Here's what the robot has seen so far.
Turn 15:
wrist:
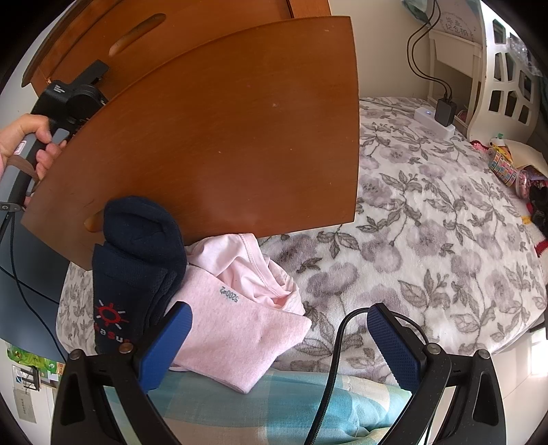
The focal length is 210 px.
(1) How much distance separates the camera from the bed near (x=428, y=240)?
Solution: It's 10.0 inches away.
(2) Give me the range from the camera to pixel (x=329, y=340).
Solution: Pixel (x=329, y=340) sits about 8.9 inches away.
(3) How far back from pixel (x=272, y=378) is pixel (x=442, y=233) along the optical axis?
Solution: Just about 4.4 inches.
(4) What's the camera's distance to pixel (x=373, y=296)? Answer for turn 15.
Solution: It's about 9.5 inches away.
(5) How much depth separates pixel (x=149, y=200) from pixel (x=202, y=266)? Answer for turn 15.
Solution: 1.4 inches, approximately.
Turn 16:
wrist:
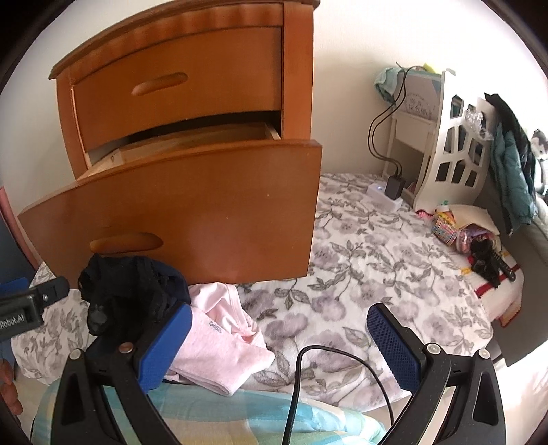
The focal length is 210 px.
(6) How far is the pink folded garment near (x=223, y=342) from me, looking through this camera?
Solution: The pink folded garment near (x=223, y=342) sits about 7.6 inches away.
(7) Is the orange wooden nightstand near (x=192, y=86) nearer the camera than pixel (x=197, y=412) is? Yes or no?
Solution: No
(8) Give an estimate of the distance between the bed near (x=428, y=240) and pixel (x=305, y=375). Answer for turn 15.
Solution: Somewhere around 10.0 inches.
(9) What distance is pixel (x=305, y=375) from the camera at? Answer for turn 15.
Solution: I'd say 6.1 inches.
